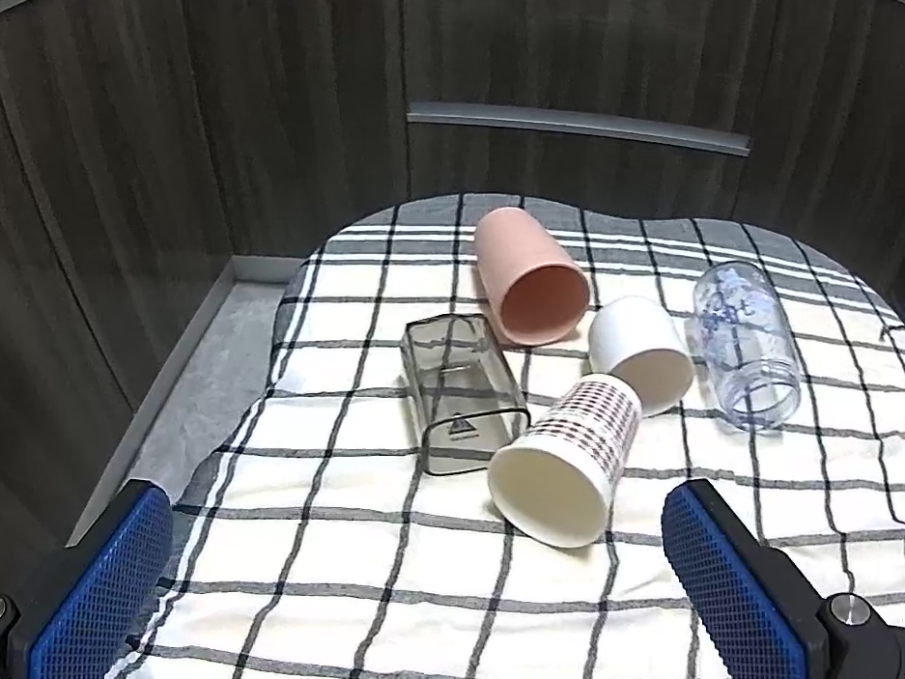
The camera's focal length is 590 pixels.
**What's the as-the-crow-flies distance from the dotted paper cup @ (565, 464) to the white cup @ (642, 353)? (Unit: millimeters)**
105 mm

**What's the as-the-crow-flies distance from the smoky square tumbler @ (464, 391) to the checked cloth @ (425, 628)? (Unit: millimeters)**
159 mm

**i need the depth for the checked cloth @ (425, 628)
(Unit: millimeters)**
285 mm

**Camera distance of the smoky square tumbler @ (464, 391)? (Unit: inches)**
15.4 in

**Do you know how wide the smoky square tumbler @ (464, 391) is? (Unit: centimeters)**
7.2 cm

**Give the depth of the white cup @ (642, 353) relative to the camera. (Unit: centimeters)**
35.2 cm

